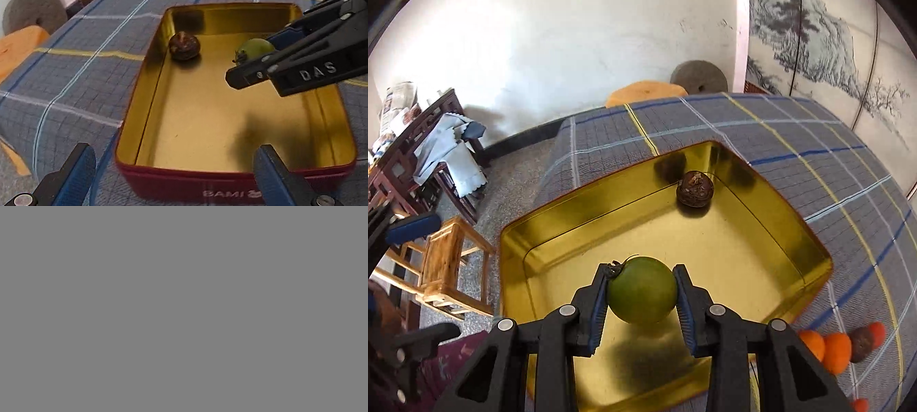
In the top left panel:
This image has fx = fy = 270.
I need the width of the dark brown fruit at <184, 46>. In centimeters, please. About 3.9 centimeters, judging by the image.
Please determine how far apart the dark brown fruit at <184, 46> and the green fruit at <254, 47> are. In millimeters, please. Somewhere around 123 millimeters.
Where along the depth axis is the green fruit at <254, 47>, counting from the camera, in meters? Maybe 0.206 meters.
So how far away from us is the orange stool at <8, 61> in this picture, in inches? Estimated at 29.1 inches.
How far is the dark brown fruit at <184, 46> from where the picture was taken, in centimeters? 31.6 centimeters.
